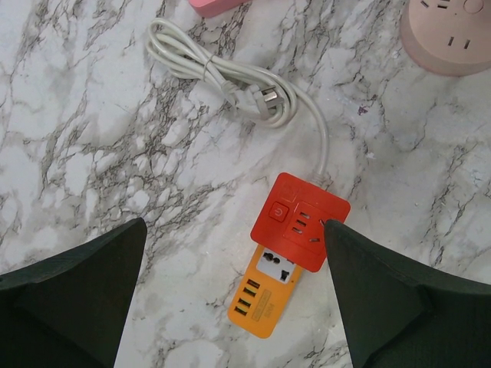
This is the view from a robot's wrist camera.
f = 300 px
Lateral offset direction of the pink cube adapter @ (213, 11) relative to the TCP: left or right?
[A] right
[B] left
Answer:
[B] left
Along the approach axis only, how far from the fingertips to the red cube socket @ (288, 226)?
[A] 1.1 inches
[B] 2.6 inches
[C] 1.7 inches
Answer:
[C] 1.7 inches
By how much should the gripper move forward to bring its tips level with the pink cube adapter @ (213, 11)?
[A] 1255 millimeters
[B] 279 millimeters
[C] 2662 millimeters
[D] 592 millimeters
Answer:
[B] 279 millimeters
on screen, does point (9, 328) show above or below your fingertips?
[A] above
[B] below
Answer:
[B] below
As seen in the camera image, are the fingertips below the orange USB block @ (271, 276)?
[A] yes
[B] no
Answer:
[B] no
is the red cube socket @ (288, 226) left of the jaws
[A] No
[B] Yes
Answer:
[A] No
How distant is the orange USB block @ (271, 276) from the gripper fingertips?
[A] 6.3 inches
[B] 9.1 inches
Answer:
[A] 6.3 inches
